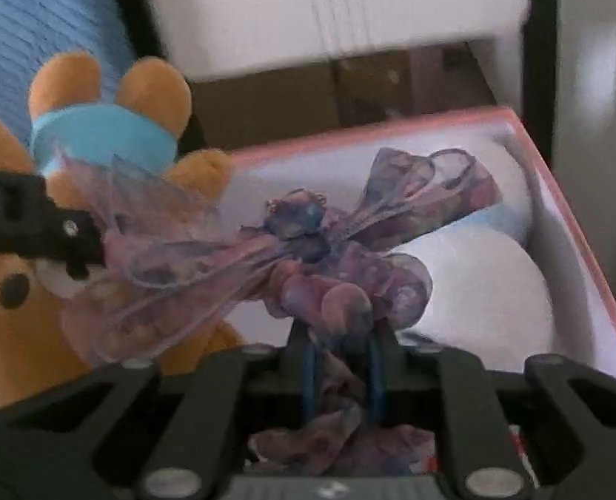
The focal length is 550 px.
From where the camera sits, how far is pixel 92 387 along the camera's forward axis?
3.21 inches

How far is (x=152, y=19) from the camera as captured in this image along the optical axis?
0.381 metres

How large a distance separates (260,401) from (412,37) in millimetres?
365

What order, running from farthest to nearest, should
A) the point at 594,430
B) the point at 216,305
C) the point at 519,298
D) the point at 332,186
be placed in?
the point at 332,186 → the point at 519,298 → the point at 216,305 → the point at 594,430

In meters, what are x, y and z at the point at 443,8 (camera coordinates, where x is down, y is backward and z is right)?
(-0.179, -0.373, 0.101)

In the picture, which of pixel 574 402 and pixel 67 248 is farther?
pixel 67 248

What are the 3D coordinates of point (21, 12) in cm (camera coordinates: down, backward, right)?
(-17.7, -35.6, -22.6)

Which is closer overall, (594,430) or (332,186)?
(594,430)

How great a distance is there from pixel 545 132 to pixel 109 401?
455 mm

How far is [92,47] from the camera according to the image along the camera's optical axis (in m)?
0.372

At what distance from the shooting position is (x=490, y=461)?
0.062 m

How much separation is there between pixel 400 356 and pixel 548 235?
325 mm

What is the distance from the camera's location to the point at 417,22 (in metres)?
0.382

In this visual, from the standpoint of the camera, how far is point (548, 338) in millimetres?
355

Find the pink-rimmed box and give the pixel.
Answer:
[580, 250]

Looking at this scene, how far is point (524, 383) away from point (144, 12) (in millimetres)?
385

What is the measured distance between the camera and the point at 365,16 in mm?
381

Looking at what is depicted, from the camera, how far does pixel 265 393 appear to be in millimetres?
89

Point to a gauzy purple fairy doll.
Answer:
[305,247]
